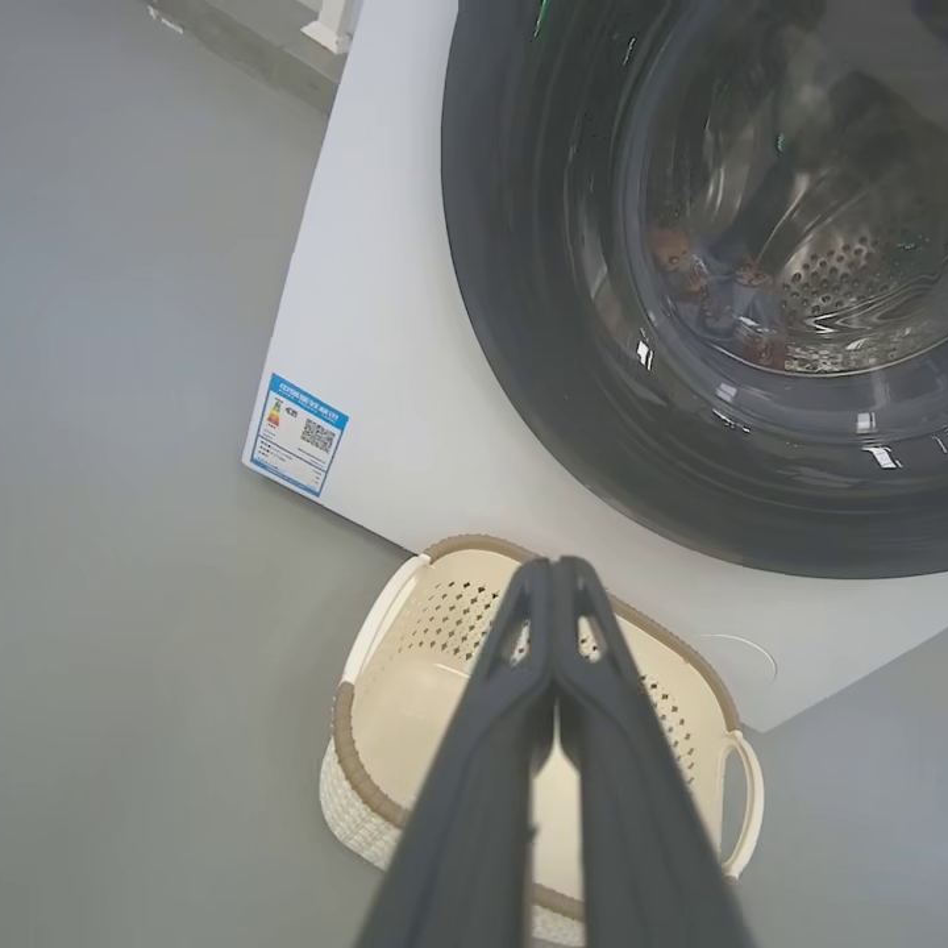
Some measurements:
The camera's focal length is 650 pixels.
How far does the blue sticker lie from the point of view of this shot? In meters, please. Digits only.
0.53
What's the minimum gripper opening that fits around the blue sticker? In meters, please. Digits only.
0.07
